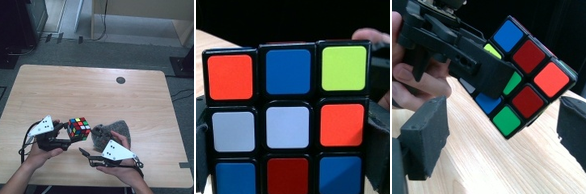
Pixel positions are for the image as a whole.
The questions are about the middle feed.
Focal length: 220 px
Figure out the depth difference between the surface at (206, 31) and the closer surface at (275, 114)
[mm] No need to be exact.
About 1323 millimeters
More than 170 millimeters between the camera and the cube @ (287, 122)?
No
Would you say the surface at (302, 50) sits under 53 millimeters away from the camera?
No
The cube @ (287, 122) and the surface at (275, 114): distance? [mm] No need to be exact.
About 5 millimeters
